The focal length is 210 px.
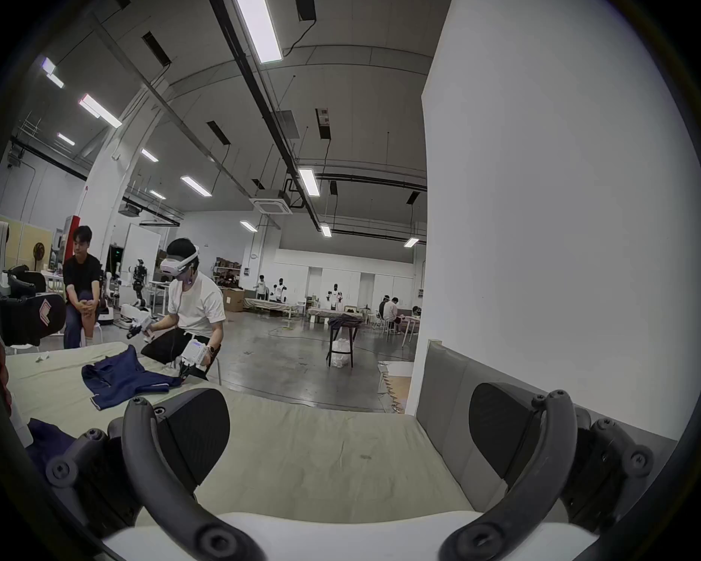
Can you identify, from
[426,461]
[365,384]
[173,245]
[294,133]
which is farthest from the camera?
[294,133]

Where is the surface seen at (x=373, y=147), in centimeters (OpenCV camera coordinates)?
(68.5, -383.7, 539.0)

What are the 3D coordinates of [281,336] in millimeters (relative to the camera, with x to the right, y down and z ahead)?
(-1561, 1263, 4583)

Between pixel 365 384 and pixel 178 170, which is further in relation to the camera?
pixel 178 170

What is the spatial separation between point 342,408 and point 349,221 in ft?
29.34

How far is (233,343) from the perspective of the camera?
10.683 ft

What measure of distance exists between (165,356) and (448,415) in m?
1.58

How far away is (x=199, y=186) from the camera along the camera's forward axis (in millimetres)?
4587

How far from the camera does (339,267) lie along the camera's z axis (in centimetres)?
875.0

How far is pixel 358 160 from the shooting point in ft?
19.90

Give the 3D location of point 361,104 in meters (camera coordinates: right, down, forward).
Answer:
(0.262, -4.092, 3.867)

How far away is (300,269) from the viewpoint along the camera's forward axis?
8676 mm

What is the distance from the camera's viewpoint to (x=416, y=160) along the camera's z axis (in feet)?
18.53

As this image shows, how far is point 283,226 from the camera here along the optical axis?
8914 mm

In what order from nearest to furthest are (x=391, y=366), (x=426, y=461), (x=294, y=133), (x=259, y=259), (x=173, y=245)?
1. (x=426, y=461)
2. (x=173, y=245)
3. (x=391, y=366)
4. (x=294, y=133)
5. (x=259, y=259)

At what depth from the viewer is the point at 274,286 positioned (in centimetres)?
852.1

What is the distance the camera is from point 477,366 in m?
0.53

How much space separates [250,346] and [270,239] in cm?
648.8

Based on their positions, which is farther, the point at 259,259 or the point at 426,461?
the point at 259,259

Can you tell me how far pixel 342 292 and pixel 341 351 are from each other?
5.66 metres

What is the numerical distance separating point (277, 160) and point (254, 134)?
4.676 feet

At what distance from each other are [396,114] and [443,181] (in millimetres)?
4438

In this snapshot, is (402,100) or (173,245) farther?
(402,100)
